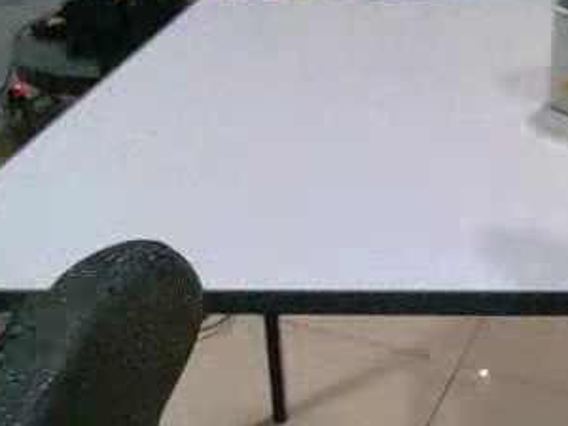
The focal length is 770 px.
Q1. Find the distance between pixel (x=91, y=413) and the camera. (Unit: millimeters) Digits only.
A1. 72

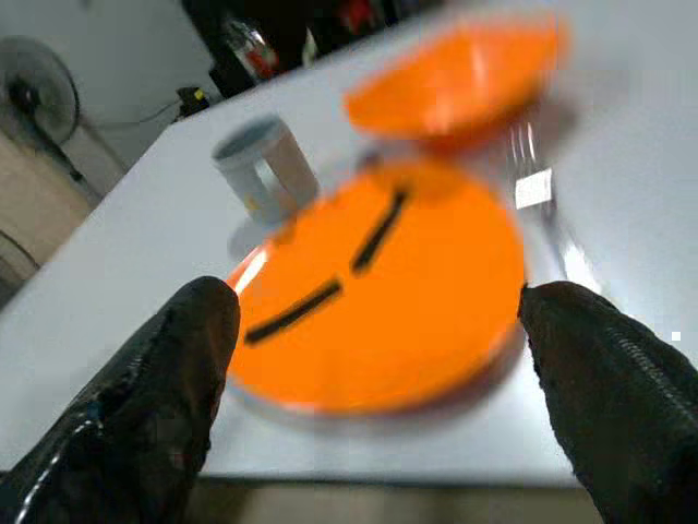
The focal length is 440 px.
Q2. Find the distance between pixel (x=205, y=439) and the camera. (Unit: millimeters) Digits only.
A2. 76

